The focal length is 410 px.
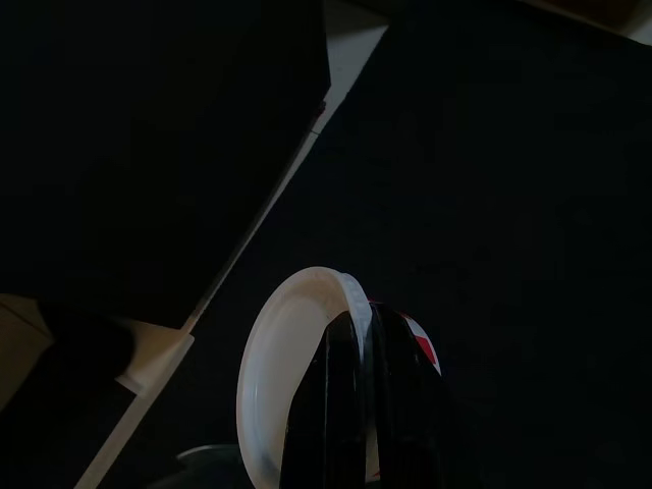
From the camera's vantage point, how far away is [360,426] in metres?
0.069

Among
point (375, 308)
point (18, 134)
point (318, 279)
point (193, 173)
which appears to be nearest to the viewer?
point (375, 308)

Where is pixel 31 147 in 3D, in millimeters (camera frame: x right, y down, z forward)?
(-213, -66, 291)

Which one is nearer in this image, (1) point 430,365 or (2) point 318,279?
(1) point 430,365

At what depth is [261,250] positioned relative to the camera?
28.39 inches

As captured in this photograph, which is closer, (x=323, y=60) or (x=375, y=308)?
(x=375, y=308)

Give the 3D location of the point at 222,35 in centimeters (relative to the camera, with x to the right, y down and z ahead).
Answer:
(-10.7, -20.8, 41.4)

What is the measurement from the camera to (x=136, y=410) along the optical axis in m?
0.666

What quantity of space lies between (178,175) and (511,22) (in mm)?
768

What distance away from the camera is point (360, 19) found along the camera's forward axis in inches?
33.39

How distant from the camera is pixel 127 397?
673 mm

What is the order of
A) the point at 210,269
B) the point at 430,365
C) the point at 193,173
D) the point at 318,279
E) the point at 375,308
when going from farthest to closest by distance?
the point at 210,269, the point at 193,173, the point at 318,279, the point at 375,308, the point at 430,365

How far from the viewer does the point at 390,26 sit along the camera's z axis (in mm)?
841

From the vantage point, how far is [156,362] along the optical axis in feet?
2.243

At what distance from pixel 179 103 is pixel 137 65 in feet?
0.221

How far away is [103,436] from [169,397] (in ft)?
0.410

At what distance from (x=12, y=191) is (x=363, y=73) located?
668 millimetres

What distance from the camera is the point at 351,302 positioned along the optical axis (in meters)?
0.105

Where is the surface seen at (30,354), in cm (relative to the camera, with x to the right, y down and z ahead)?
(-53.9, 20.7, 73.5)

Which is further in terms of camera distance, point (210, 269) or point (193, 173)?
point (210, 269)

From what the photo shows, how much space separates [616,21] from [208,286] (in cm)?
94.9

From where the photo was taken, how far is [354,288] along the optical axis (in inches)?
4.52

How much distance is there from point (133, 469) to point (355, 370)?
2.363ft
